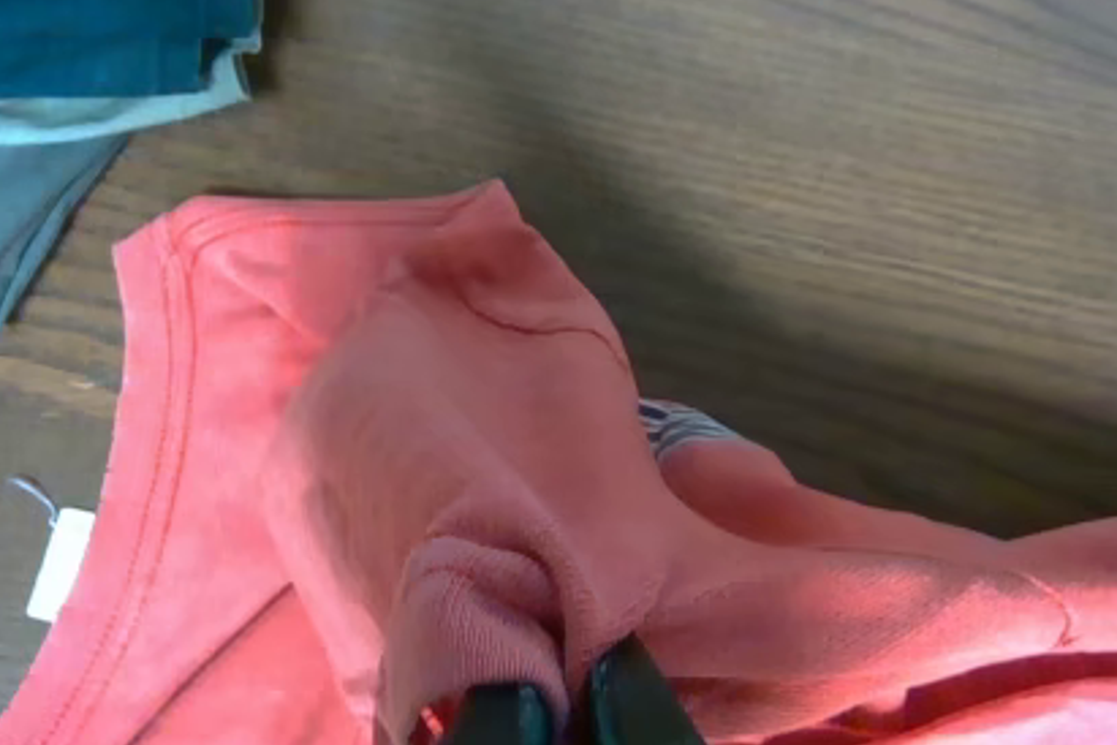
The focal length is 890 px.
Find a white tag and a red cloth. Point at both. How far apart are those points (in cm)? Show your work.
White tag: pixel (69, 534), depth ≈ 26.2 cm
Red cloth: pixel (1017, 697), depth ≈ 27.9 cm
Gap across the image ≈ 29.7 cm
Depth gap = 27.9 - 26.2 = 1.7 cm
Straight-line distance = sqrt(gap across the image^2 + depth gap^2) = sqrt(29.7^2 + 1.7^2) = 29.7 cm
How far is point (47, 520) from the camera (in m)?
0.262
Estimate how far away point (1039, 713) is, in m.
0.276
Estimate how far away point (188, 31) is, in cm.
24.0
